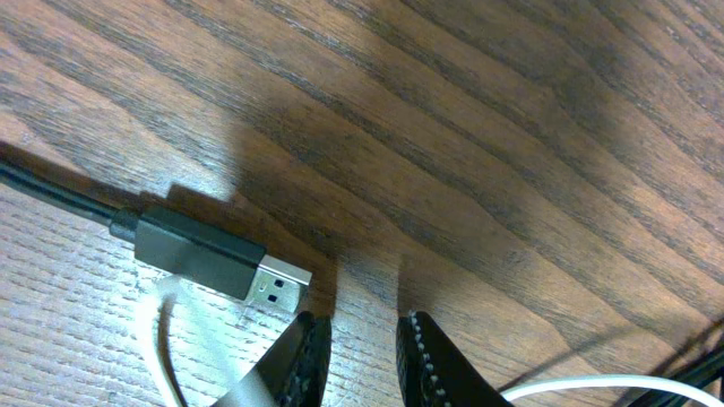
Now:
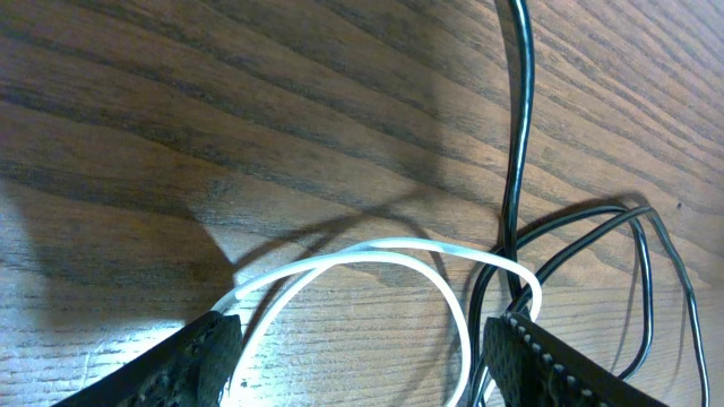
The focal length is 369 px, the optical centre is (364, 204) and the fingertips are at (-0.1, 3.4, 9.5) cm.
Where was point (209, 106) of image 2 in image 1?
[534, 191]
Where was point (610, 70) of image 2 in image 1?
out of view
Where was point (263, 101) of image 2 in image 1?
[576, 194]
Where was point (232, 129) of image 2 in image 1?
[543, 212]
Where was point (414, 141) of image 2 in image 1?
[693, 260]
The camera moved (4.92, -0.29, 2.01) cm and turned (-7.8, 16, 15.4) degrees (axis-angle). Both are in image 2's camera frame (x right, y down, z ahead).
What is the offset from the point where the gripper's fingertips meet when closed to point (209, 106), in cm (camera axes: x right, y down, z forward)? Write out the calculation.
Same point in image 1: (534, 191)
Lens distortion: small
With the camera's turn undone = (534, 191) rotated by (7.8, -16, -15.4) degrees = (409, 114)
Disparity in x = 409 - 209 = 200 px
Pixels from centre = 409 - 364 = 45 px
Depth = (focal length * move right - pixels from centre * move ahead) / disparity = (369 * 4.92 - 45 * 2.01) / 200 = (1815.48 - 90.45) / 200 = 1725.03 / 200 = 8.6 cm
Right of the camera = (x - centre x) * depth / focal length = (209 - 364) * 8.6 / 369 = -3.6 cm
Down from the camera = (y - centre y) * depth / focal length = (106 - 204) * 8.6 / 369 = -2.3 cm
Offset = (right, down, depth) - fingertips = (-3.6, -2.3, 8.6) - (-0.1, 3.4, 9.5) = (-3.5, -5.7, -0.9) cm
Would closing now pinch that exact spot? no
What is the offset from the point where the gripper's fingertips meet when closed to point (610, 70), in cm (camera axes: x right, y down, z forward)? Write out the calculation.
Same point in image 1: out of view, so can't triangulate
Depth: about 14.6 cm
Right of the camera: about 9.9 cm
Down from the camera: about -5.4 cm
Offset = (right, down, depth) - fingertips = (9.9, -5.4, 14.6) - (-0.1, 3.4, 9.5) = (10.0, -8.8, 5.1) cm
Would closing now pinch that exact spot? no
